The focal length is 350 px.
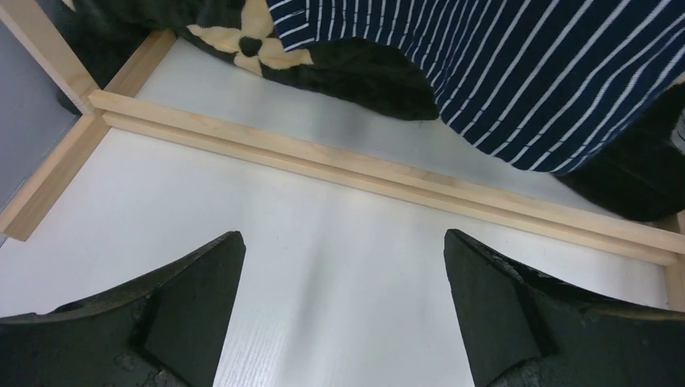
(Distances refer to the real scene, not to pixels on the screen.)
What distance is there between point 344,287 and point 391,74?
212 millimetres

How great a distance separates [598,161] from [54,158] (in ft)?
1.703

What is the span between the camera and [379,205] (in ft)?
1.136

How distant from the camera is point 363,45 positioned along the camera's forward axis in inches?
12.78

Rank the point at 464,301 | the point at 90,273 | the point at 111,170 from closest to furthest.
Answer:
the point at 464,301 < the point at 90,273 < the point at 111,170

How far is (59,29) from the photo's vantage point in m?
0.330

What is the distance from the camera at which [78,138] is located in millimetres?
325

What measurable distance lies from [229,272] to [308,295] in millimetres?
178

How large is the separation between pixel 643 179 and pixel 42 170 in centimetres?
55.9

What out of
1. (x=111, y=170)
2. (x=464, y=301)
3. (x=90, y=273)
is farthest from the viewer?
(x=111, y=170)

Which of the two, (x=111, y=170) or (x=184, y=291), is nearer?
(x=184, y=291)

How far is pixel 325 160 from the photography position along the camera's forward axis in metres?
0.326

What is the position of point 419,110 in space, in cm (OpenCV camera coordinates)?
(7.8, -9.1, 37.9)

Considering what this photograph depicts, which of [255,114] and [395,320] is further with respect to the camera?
[255,114]

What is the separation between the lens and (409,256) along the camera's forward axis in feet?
1.067

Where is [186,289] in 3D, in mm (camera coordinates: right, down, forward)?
(-46, 27, 99)

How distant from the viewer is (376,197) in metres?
0.350

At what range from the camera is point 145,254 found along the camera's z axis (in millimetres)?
302

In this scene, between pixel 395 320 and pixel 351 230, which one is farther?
pixel 351 230

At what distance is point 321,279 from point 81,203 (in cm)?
23.1

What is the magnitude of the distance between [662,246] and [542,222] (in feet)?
0.344

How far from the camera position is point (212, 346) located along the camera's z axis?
0.115 m

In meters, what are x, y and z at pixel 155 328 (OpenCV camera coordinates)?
(-0.046, 0.032, 0.083)
